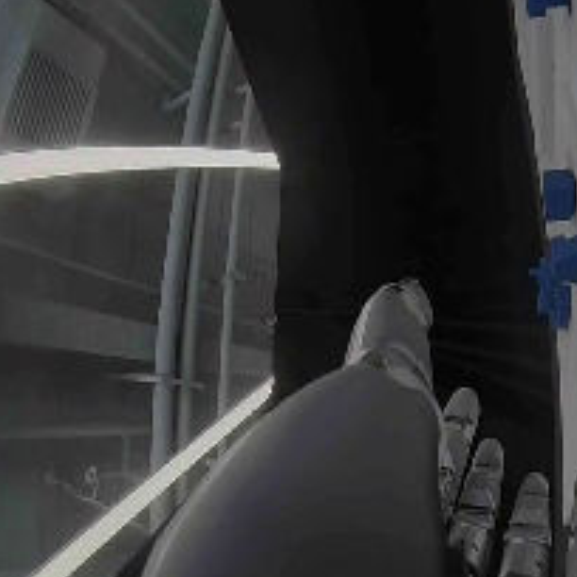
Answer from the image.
<question>What is the distance between the camera and the spot at pixel x=103, y=527?</question>
<answer>1.44 m</answer>
<question>Estimate, in the real 3D scene, the distance from the spot at pixel x=550, y=32 to the spot at pixel x=108, y=383.</question>
<answer>2.51 m</answer>
<question>the spot at pixel x=69, y=137 or the spot at pixel x=575, y=436 nearer to camera</question>
<answer>the spot at pixel x=575, y=436</answer>
<question>Who's farther from the camera here, the spot at pixel x=550, y=32 or the spot at pixel x=108, y=383?</question>
<answer>the spot at pixel x=108, y=383</answer>
<question>What's the camera depth reading for the spot at pixel x=106, y=445?</question>
<answer>2.24 m</answer>
